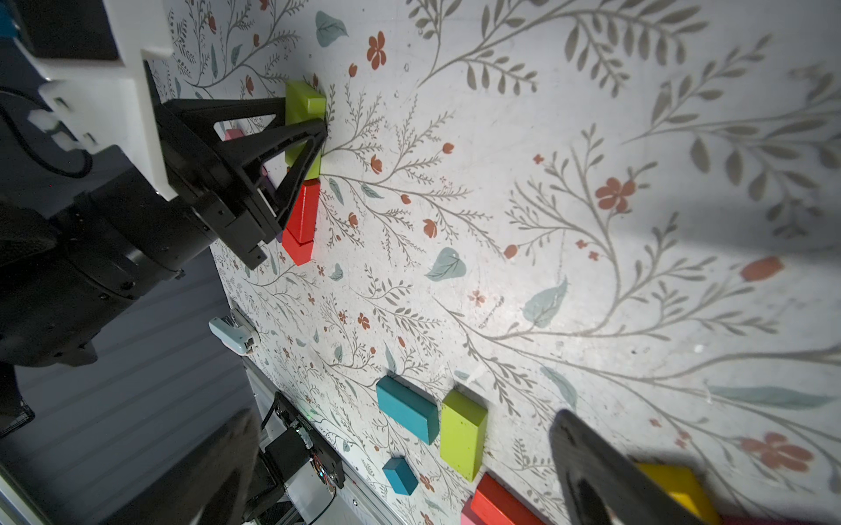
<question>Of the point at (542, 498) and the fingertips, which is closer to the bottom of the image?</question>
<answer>The point at (542, 498) is nearer the bottom of the image than the fingertips.</answer>
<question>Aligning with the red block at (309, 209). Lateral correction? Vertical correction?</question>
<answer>0.088 metres left and 0.007 metres up in the end effector's frame.</answer>
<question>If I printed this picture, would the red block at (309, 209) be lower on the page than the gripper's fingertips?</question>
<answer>No.</answer>
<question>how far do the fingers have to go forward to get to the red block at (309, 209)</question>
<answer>About 0.187 metres along the axis.</answer>
